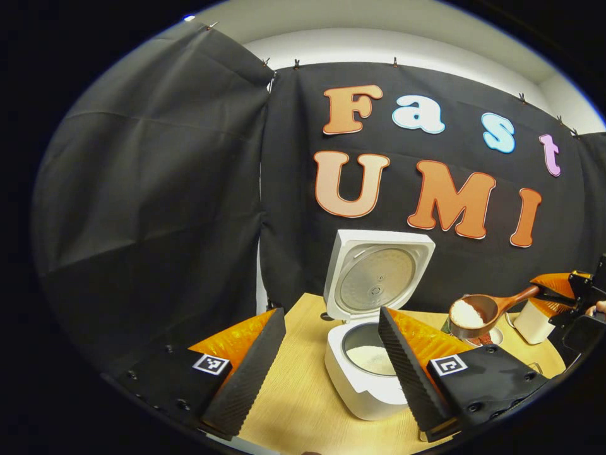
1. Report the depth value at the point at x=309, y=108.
82.0 centimetres
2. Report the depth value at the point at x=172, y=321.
52.8 centimetres
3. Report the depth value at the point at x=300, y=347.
49.1 centimetres
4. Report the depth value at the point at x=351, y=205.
80.4 centimetres
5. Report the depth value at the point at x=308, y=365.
41.7 centimetres
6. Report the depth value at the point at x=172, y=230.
55.4 centimetres
